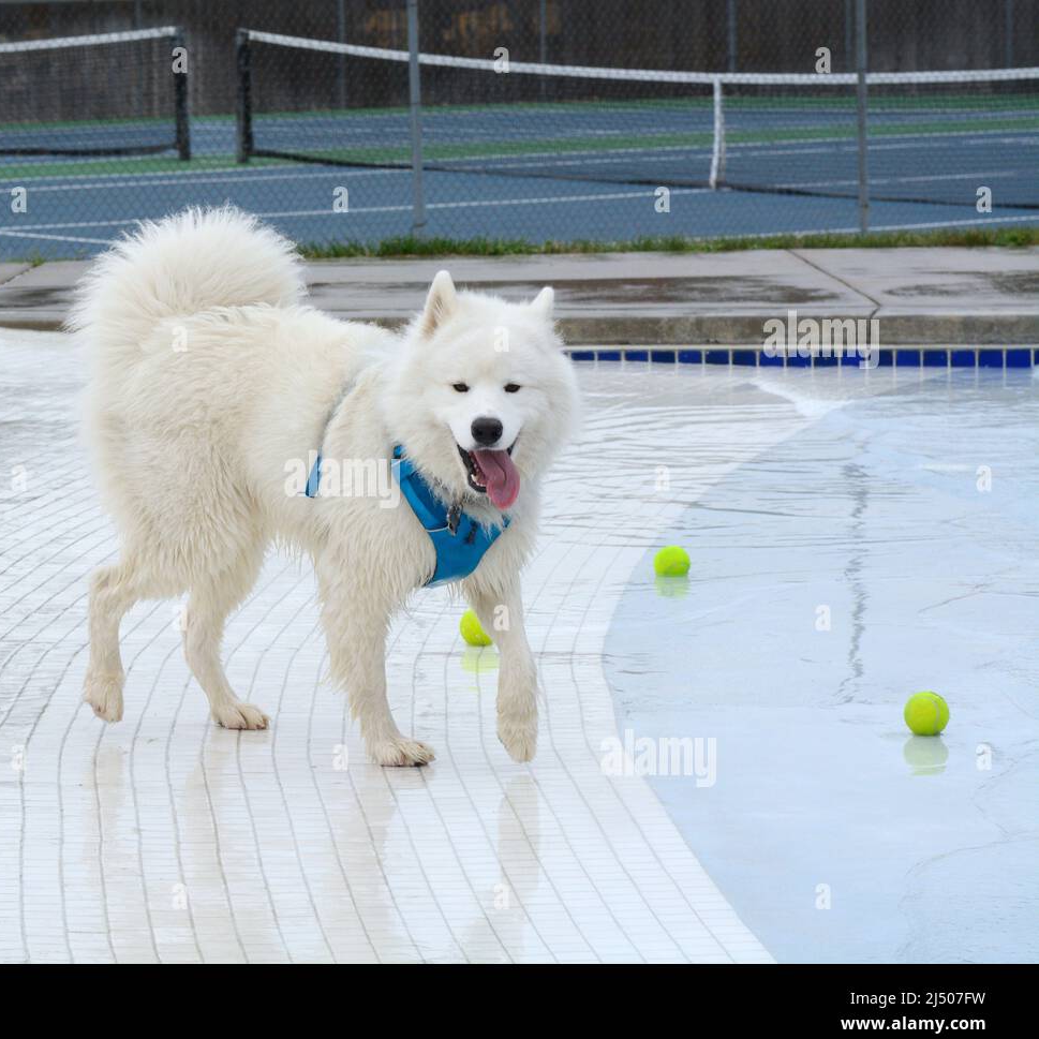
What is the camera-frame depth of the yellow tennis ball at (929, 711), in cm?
501.6
